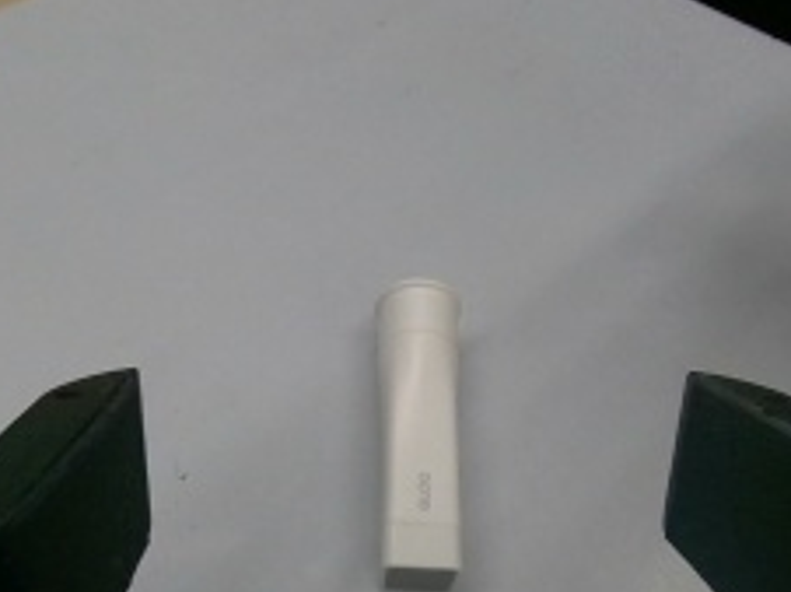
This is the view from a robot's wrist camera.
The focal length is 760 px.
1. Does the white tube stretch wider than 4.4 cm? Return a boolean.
False
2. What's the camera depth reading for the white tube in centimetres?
Looks like 20.4 cm.
